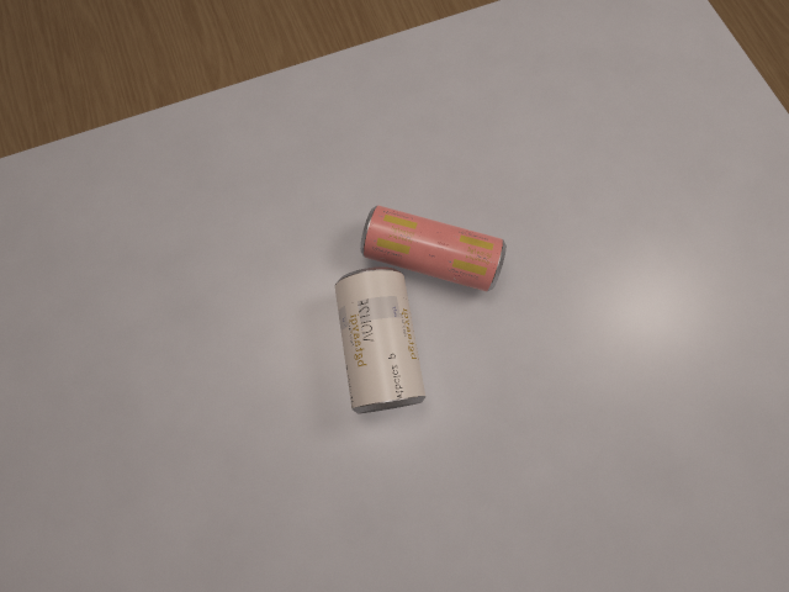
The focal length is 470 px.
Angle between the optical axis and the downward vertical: 15°
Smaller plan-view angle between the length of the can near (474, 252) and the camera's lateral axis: 16°
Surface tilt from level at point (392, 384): 10°
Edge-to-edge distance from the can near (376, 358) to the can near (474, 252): 0.9 cm
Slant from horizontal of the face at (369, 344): 16°
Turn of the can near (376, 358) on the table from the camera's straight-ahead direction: 10°
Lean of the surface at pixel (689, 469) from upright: 90°
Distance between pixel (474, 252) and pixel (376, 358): 13.3 cm
